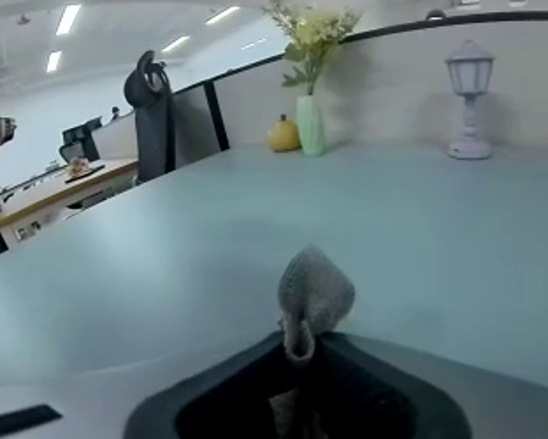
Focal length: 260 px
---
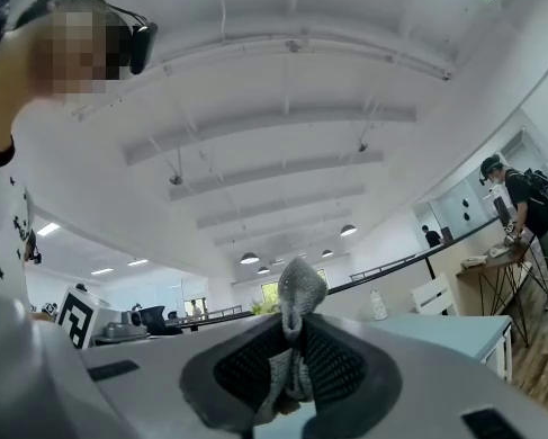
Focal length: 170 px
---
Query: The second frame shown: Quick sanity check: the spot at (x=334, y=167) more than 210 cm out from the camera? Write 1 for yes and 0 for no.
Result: 1
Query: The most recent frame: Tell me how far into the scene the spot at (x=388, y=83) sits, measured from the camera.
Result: 203.5 cm.
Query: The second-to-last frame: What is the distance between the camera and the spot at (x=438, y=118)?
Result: 45.5 cm.
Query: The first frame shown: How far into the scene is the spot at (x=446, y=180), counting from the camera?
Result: 31.0 cm.
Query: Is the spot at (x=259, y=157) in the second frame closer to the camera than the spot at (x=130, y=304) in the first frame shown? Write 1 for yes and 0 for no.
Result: 0
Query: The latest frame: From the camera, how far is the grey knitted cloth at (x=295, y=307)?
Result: 9.6 cm.
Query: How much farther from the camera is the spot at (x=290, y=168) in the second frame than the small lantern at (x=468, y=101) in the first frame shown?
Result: 348.7 cm.
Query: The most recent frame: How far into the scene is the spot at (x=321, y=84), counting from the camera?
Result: 210.7 cm.
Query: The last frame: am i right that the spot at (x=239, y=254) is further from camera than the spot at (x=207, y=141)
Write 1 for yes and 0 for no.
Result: 1
